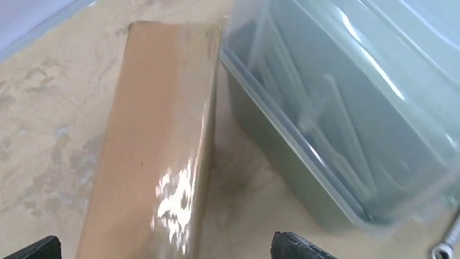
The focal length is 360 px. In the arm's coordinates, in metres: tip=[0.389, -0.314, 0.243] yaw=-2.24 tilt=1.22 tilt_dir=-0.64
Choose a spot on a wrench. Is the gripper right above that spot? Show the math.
Wrench: at (443, 249)
Going straight down, the gripper lands at: (180, 254)
Gap right in the image: about 0.242 m
Gap up in the image: about 0.033 m
Image right, in the arm's axes = (cos(yaw), sin(yaw)) = (cos(-2.24), sin(-2.24)) = (-0.620, -0.784)
Image up, in the arm's axes = (-sin(yaw), cos(yaw)) = (0.784, -0.620)
Move = gap right * image right + gap up * image up = 0.242 * (-0.620, -0.784) + 0.033 * (0.784, -0.620) = (-0.124, -0.210) m
New position = tip + move = (0.389, -0.314) + (-0.124, -0.210) = (0.265, -0.524) m
Length of the move = sqrt((-0.124)^2 + (-0.210)^2) = 0.244 m
Lined up (within 0.02 m)? 0.244 >= 0.02, so no
